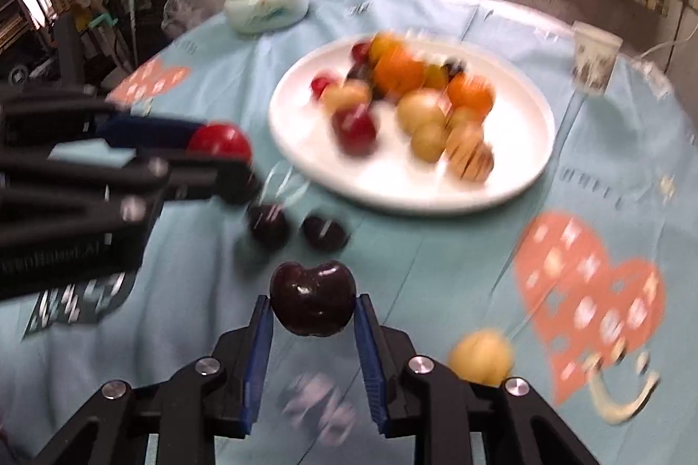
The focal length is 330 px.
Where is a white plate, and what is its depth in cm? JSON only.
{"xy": [388, 179], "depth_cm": 23.8}
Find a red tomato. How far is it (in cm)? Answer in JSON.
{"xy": [224, 139], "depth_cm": 13.4}
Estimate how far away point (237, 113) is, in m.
0.324
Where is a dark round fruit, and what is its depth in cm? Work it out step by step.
Location: (324, 234)
Endpoints: (301, 224), (346, 243)
Span in pixels = √((346 - 301)² + (243 - 224)²) = 49 px
Physical span ≈ 3.3 cm
Distance from the camera = focal length × physical span / span in pixels = 330 × 3.3 / 49 = 22.2 cm
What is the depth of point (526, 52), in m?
0.331
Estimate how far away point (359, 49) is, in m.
0.303
